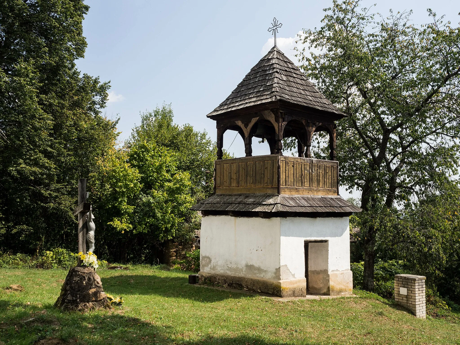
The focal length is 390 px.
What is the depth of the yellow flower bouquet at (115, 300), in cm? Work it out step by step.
Endpoints: (107, 298), (123, 301)
Physical size ≈ 33.6 cm
Size in pixels = √((123 − 107)² + (301 − 298)²) = 16 px
Depth = focal length × physical size / size in pixels = 390 × 33.6 / 16 = 819.0 cm
